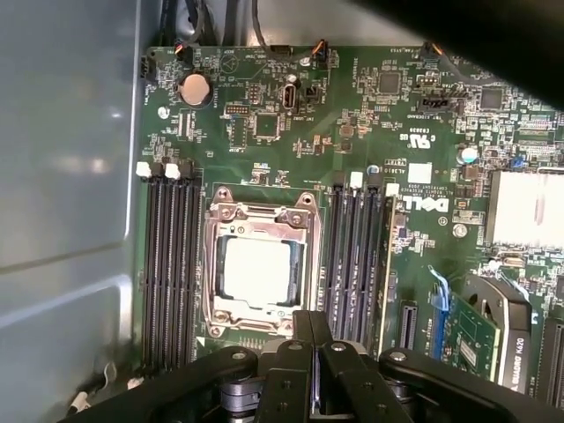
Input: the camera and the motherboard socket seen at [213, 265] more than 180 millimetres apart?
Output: Yes.
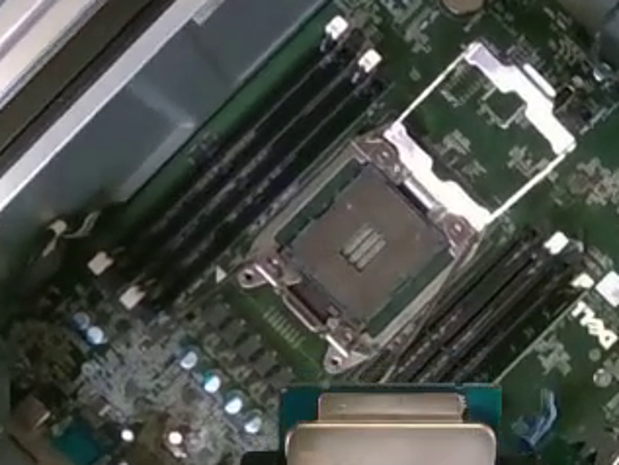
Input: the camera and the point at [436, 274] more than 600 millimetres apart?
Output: No.
